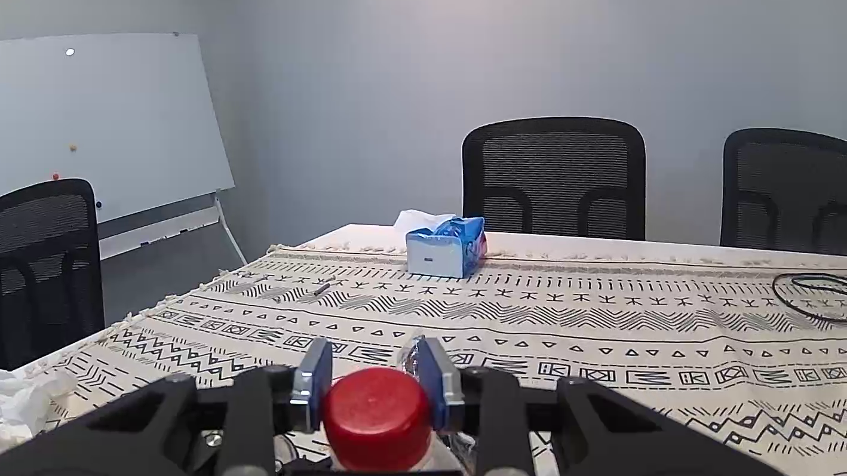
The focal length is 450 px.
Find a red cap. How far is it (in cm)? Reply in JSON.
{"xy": [377, 423], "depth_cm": 10.3}
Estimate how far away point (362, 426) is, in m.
0.102
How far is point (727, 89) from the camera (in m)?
1.167
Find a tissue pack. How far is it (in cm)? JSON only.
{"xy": [450, 251], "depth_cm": 73.5}
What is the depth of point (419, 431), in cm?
10.4
